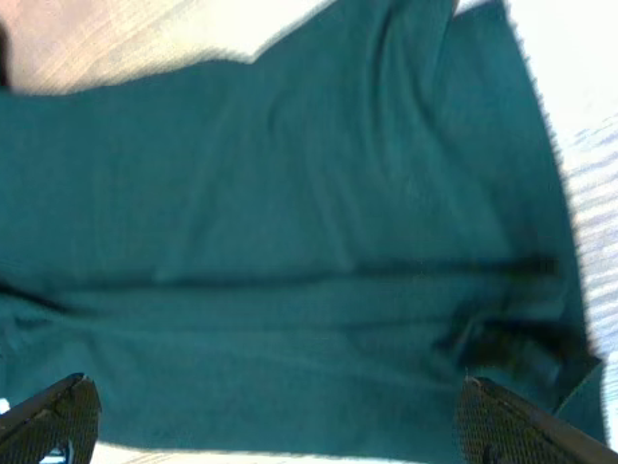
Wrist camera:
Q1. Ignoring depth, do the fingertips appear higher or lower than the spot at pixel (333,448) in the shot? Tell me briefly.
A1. In the shot, the fingertips appear higher than the spot at pixel (333,448).

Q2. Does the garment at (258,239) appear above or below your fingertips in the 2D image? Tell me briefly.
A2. In the 2D image, the garment at (258,239) is above the fingertips.

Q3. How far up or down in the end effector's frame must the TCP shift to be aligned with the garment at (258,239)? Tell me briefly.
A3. You'd move 0.050 meters down.

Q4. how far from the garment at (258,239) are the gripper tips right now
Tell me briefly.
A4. About 0.200 meters.

